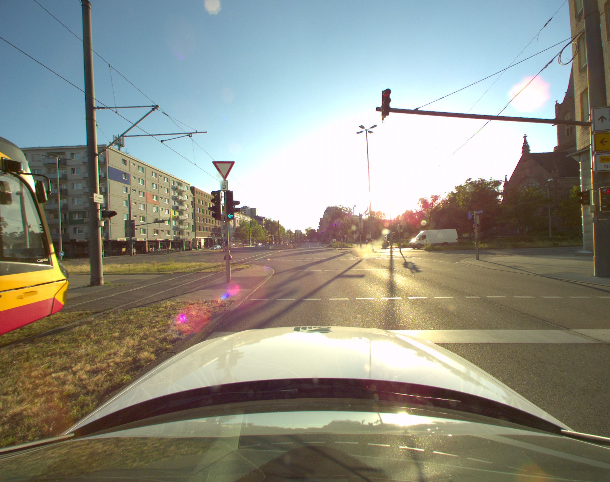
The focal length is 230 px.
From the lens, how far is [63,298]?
4337 mm

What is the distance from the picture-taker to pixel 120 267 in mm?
14540

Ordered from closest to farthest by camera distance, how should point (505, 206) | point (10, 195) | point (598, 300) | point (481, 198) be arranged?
1. point (10, 195)
2. point (598, 300)
3. point (481, 198)
4. point (505, 206)

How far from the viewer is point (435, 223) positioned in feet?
241

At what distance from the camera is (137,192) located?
166 feet

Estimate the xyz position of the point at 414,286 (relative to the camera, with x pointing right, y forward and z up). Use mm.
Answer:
(3385, 7322, -1480)

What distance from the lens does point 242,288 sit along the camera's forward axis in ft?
24.2

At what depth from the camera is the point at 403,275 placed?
9560 mm

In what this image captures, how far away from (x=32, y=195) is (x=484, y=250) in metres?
31.5

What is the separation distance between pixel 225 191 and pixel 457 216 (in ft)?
198

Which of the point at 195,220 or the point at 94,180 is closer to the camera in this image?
the point at 94,180

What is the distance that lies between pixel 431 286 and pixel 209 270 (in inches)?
444

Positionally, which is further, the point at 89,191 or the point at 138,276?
the point at 138,276

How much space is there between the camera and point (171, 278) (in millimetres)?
10676

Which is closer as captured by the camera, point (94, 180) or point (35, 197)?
point (35, 197)

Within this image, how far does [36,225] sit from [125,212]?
5482 cm

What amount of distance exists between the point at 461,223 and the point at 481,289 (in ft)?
191

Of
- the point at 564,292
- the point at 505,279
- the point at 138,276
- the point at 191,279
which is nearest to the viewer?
the point at 564,292

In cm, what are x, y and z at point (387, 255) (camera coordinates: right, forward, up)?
(715, 2077, -144)

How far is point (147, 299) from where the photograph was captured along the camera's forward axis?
6.46 metres

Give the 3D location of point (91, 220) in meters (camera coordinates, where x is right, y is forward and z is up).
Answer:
(-8.47, 8.90, 0.73)

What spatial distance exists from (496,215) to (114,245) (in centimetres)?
8654

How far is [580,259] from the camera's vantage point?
1269 cm
